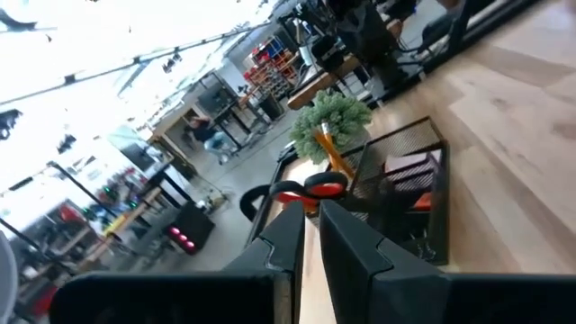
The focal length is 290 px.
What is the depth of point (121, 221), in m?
3.40
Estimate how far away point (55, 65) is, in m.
3.61
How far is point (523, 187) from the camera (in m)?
0.28
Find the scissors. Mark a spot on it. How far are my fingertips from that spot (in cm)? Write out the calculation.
Where the fingertips would meet: pixel (317, 215), depth ≈ 11.0 cm
Scissors: pixel (325, 185), depth ≈ 25.9 cm
Ahead = object depth - fingertip depth = 25.9 - 11.0 = 14.9 cm
Right of the fingertips ≈ 2.1 cm
Down from the fingertips ≈ 0.0 cm
Straight-line distance = sqrt(ahead^2 + right^2 + down^2) = sqrt(14.9^2 + 2.1^2 + 0.0^2) = 15.0 cm
